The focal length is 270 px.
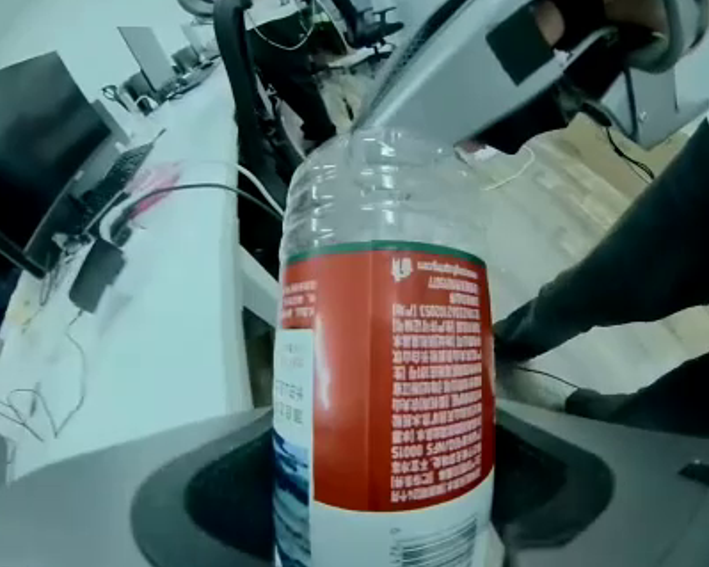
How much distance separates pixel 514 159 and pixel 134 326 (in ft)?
5.196

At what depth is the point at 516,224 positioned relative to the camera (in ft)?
3.298

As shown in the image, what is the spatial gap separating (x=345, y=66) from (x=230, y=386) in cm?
344.7

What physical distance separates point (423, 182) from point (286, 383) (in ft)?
0.207

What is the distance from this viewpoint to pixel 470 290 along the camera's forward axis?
65 mm

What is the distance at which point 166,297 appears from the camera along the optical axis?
25.7 centimetres

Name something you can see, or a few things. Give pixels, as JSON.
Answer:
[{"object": "clear plastic bottle", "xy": [381, 413]}]

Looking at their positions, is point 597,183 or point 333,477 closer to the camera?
point 333,477

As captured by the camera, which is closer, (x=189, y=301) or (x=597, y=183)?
(x=189, y=301)

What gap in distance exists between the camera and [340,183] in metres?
0.069

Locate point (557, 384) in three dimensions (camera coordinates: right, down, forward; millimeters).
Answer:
(623, 320, 676)

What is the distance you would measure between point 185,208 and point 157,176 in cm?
16.1

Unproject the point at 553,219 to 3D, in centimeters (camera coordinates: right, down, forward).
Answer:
(84.5, -27.3, 95.6)

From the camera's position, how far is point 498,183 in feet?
3.733

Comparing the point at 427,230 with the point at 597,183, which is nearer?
the point at 427,230

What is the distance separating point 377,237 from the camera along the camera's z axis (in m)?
0.062

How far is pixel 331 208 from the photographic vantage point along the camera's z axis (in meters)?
0.068

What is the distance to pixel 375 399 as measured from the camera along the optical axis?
2.13 inches
